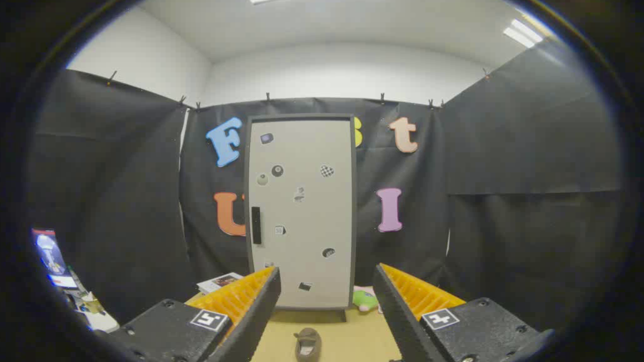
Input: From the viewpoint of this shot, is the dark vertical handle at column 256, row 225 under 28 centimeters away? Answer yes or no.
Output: No
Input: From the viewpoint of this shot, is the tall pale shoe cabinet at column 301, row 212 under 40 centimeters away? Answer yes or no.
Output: No
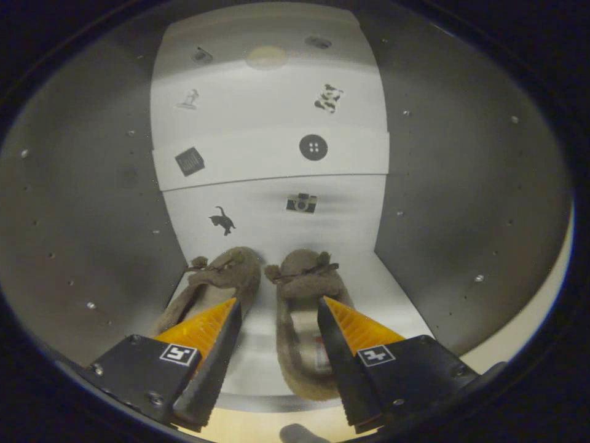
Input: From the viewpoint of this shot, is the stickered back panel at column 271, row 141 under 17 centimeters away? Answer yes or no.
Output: No
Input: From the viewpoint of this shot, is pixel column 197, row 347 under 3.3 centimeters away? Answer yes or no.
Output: No
